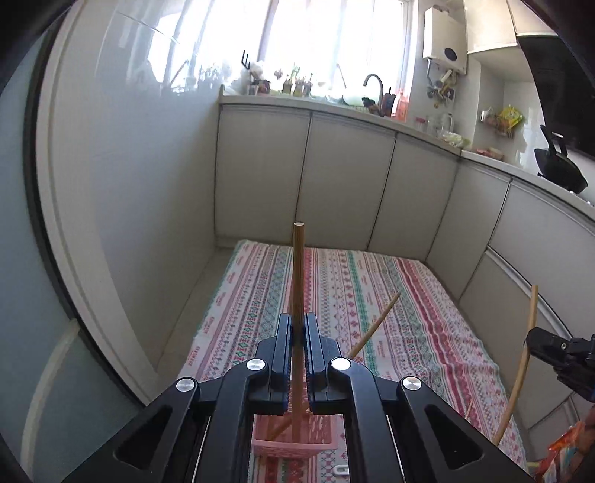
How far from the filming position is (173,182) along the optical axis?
59.5 centimetres

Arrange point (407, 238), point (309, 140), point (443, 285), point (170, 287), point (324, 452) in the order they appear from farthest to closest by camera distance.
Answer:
point (407, 238)
point (443, 285)
point (309, 140)
point (170, 287)
point (324, 452)

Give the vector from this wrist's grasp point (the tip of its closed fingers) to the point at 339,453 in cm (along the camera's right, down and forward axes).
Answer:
(5.3, 21.1, 8.1)

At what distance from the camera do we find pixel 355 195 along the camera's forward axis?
41.04 inches

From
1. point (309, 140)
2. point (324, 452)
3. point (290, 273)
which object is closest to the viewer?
point (324, 452)

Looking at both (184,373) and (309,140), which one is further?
(309,140)

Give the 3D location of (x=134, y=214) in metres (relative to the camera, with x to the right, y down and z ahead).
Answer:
(-0.380, -0.106, 0.426)

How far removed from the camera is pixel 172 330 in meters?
0.700

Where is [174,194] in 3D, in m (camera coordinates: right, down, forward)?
(-0.387, -0.208, 0.620)

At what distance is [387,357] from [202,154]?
35.50 inches

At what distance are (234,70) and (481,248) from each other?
1448 mm

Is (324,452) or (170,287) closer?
(324,452)

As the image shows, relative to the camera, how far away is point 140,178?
418 mm

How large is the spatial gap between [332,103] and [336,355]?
161.2cm

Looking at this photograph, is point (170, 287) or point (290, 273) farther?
point (170, 287)

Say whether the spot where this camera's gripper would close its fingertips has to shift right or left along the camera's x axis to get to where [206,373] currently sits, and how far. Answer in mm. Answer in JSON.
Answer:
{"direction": "left", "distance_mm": 133}

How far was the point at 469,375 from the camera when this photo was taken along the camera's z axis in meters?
0.316

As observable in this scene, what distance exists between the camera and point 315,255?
63.0cm

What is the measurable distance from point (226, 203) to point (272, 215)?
0.774 feet

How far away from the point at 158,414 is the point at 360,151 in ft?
3.557

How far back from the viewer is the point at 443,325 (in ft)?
1.454

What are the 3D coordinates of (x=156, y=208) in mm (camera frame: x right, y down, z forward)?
(-385, -142, 526)

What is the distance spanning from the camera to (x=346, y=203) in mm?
1063

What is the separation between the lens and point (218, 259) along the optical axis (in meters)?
1.115

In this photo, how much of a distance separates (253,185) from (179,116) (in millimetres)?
530

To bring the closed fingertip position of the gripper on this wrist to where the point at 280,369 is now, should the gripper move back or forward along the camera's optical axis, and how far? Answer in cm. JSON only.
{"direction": "back", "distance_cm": 5.6}

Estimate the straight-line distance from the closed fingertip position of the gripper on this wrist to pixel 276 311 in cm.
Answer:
30.7
